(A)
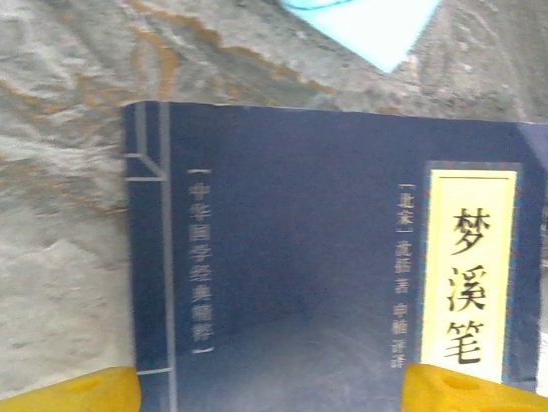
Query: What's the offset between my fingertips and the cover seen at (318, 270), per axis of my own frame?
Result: Right 14 mm, up 17 mm, forward 26 mm.
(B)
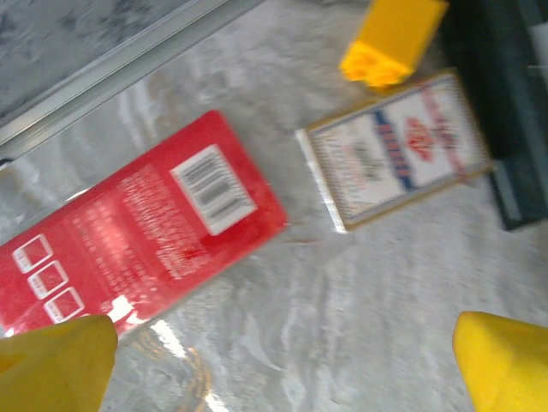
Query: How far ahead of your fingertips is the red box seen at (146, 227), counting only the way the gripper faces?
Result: 87 mm.
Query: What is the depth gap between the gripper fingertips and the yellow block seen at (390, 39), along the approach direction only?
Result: 115 mm.
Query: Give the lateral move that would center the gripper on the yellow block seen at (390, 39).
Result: Right 52 mm.
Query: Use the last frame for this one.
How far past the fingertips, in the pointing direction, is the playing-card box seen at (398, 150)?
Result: 106 mm.
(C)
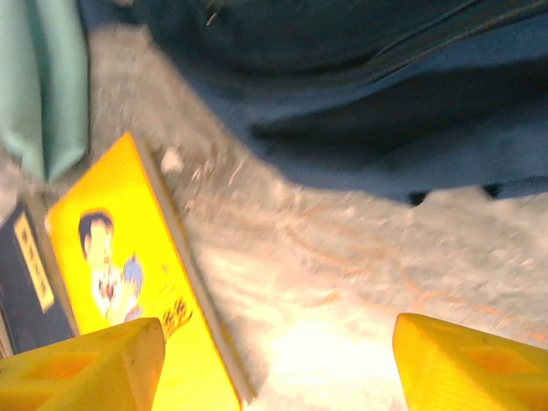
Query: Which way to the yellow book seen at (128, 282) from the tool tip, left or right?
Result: Left.
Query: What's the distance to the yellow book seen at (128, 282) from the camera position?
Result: 257 mm.
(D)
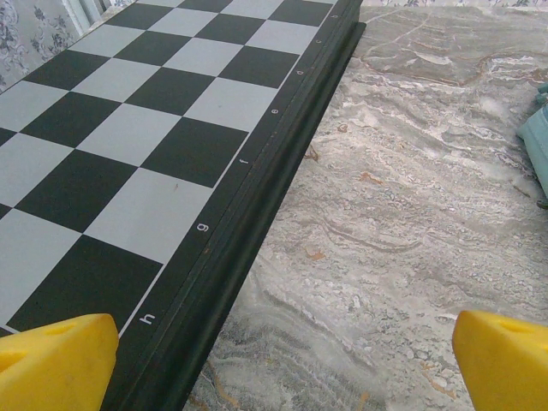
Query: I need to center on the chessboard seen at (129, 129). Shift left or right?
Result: Left.
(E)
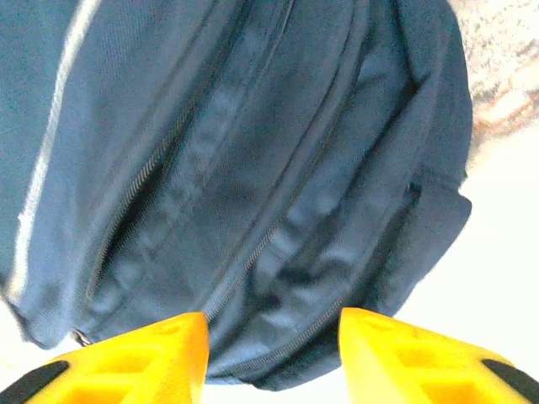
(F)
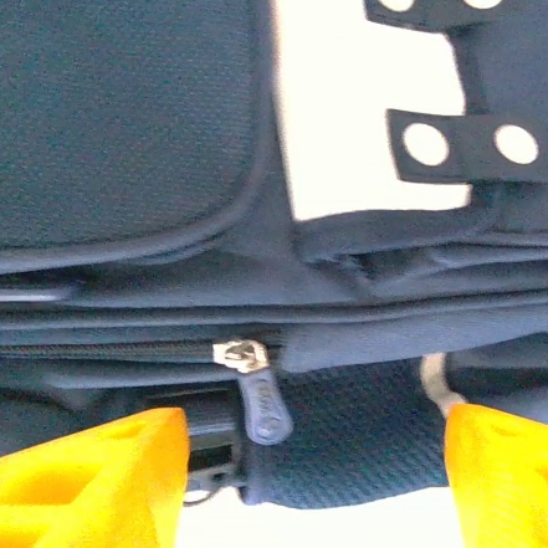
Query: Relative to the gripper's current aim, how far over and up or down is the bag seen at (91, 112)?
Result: Left 59 mm, up 49 mm.
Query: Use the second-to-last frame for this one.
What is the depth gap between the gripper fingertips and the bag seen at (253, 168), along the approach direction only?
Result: 52 mm.
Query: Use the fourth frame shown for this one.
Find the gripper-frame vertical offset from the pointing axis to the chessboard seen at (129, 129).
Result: Up 32 mm.
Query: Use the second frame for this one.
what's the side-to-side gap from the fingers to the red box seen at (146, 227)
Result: Left 72 mm.
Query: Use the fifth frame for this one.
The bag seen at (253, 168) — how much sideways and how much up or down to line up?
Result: Left 7 mm, up 29 mm.
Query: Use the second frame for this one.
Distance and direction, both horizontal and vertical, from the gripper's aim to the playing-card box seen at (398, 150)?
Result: Right 62 mm, up 21 mm.
